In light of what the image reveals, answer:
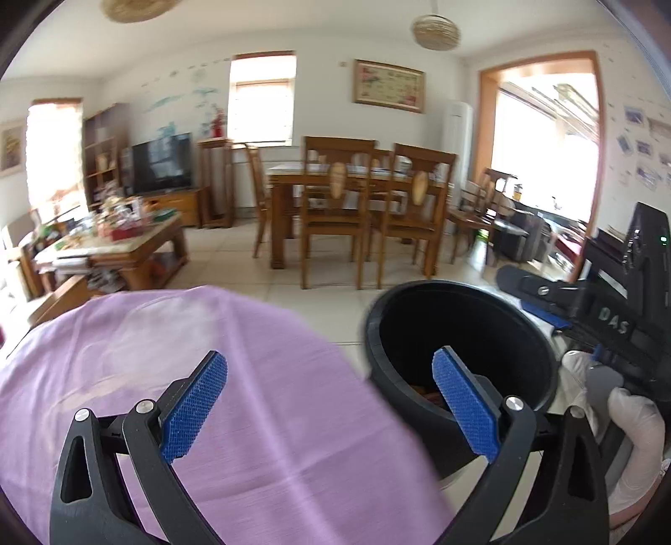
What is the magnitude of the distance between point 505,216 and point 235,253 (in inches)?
111.90

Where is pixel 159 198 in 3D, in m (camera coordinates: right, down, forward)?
(-2.211, -1.078, 2.742)

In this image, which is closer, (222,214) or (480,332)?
(480,332)

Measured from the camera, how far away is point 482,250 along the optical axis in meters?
2.88

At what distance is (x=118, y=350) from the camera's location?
24.9 centimetres

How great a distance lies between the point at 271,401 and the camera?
21.9 centimetres

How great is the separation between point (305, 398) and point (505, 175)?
9.451 feet

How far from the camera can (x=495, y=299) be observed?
0.39 meters

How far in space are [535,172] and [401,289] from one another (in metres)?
4.74

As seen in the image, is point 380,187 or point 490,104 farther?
point 490,104

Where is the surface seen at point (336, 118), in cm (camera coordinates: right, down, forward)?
(10.1, -219.5, 301.4)

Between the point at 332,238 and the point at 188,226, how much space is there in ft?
6.27

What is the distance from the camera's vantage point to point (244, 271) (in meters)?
2.09

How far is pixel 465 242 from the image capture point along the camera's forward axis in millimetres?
2909

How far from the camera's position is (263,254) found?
2.38 m

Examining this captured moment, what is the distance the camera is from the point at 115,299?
0.32 metres

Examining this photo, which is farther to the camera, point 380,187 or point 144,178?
point 144,178
